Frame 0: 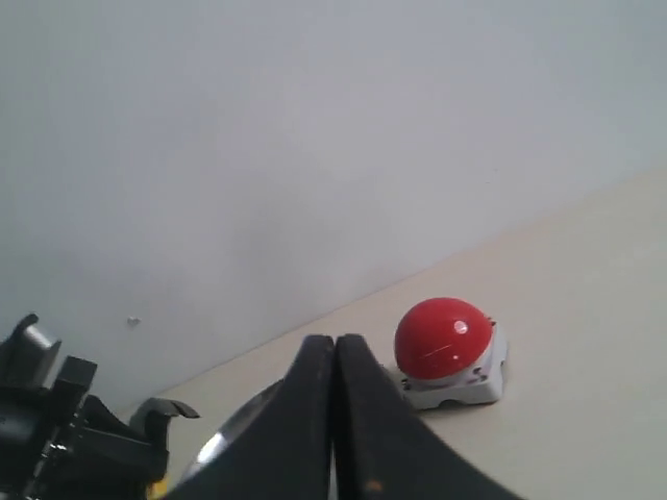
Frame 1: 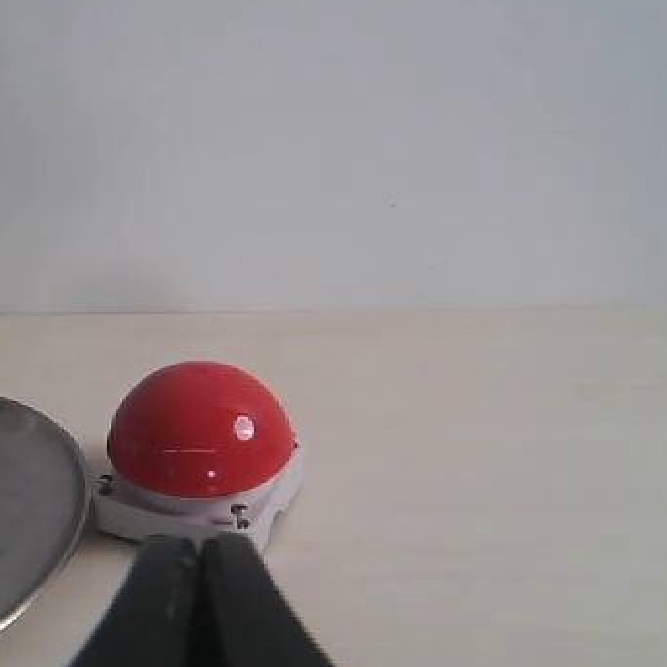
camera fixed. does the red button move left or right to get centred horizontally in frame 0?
left
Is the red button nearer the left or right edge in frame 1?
left
